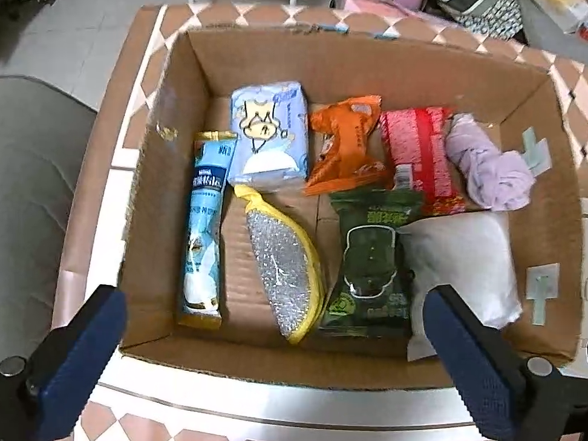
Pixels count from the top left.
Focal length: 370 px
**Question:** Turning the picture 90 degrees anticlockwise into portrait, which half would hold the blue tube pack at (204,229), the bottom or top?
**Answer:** Bottom

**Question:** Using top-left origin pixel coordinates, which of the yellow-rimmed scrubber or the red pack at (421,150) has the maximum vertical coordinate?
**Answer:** The yellow-rimmed scrubber

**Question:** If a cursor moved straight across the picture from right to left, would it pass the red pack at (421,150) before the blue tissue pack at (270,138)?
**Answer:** Yes

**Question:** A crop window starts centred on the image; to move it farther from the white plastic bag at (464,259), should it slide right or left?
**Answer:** Left

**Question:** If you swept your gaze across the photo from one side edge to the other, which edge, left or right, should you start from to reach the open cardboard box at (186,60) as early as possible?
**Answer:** Left

